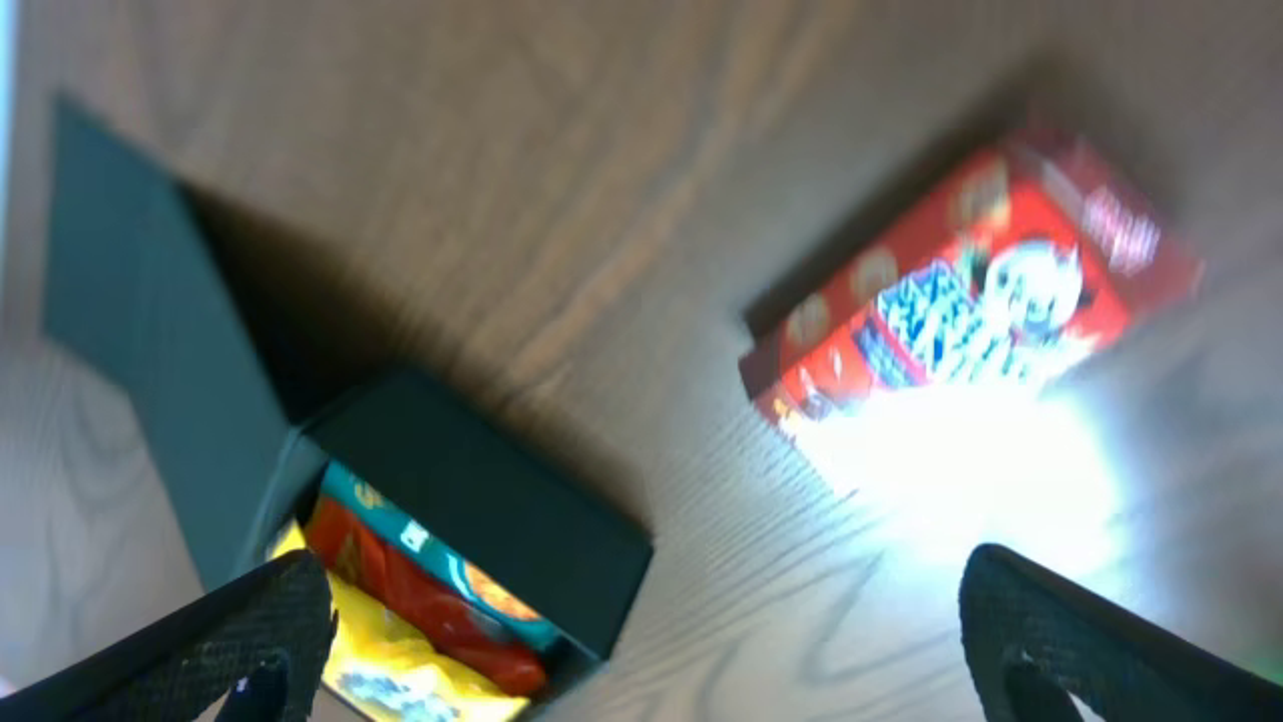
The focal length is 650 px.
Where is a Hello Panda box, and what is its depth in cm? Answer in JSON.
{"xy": [1027, 263], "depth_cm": 20.8}
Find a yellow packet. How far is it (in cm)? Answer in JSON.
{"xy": [403, 682], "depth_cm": 35.5}
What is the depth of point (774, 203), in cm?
26.4
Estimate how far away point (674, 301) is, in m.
0.298
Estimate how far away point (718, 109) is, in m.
0.254
